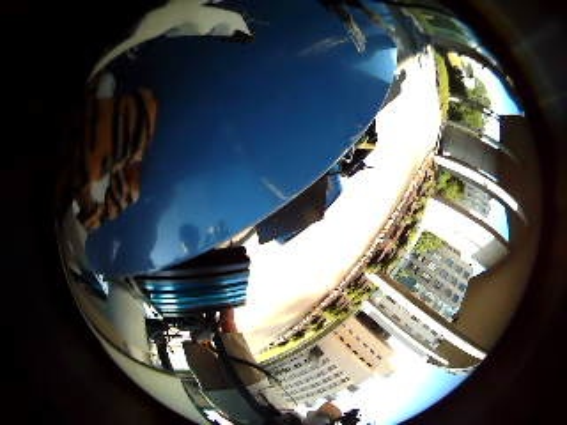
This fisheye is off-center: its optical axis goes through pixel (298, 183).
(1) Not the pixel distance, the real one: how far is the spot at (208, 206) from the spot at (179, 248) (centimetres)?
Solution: ~6.3 centimetres
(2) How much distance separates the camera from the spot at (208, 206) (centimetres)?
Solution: Close to 11.2 centimetres.
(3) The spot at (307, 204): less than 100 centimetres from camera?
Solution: Yes
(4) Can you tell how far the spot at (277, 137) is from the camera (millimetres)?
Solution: It's 124 millimetres away.
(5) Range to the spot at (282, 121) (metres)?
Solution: Approximately 0.120 metres.
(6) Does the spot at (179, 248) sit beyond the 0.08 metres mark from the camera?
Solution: Yes
